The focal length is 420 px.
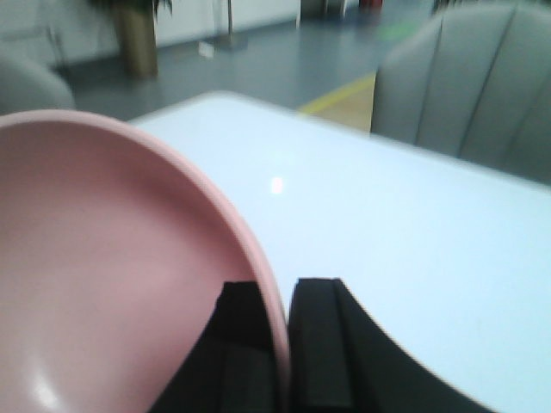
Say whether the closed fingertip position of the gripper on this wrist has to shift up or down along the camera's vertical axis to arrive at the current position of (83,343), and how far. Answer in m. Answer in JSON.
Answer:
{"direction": "down", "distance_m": 0.022}

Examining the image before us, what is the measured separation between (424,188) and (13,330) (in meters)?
0.534

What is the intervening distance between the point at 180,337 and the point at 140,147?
0.073 metres

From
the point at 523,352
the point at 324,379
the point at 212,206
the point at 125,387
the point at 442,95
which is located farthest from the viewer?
the point at 442,95

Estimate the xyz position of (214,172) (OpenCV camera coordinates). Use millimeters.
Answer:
(-85, -35, 616)

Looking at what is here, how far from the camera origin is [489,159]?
1.027 m

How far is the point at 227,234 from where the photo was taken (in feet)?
0.414

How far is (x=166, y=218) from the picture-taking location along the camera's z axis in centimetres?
14.5

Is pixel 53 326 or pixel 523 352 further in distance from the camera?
pixel 523 352

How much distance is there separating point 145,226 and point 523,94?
1.010m

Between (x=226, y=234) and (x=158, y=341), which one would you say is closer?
(x=226, y=234)

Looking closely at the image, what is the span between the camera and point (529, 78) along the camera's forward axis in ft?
3.020

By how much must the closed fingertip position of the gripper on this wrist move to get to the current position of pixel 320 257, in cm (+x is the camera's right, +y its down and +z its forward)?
(5.0, 3.6, 35.3)

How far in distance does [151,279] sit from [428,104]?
3.391 feet

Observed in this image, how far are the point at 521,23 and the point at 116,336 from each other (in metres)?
1.089

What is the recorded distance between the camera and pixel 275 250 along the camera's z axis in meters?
0.478

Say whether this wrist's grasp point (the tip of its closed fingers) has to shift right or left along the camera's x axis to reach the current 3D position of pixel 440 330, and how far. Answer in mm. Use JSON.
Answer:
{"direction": "right", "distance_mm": 150}

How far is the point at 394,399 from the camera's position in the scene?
6.8 cm

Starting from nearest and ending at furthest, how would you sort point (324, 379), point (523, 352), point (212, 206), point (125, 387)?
point (324, 379) → point (212, 206) → point (125, 387) → point (523, 352)

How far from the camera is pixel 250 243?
0.316ft

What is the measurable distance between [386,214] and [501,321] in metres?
0.180

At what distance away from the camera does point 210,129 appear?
0.733 metres

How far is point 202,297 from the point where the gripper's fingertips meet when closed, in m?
0.043

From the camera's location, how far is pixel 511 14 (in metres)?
0.964

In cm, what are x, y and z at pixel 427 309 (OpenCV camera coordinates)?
(14.9, 10.9, 41.3)

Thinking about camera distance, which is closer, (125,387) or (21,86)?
(125,387)

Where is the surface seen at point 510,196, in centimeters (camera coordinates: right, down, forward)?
(32.1, 0.0, 57.8)
